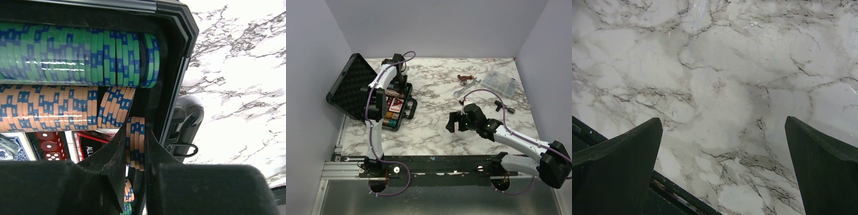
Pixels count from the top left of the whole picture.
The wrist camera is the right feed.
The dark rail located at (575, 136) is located 0.306 metres from the end effector's fingertips.
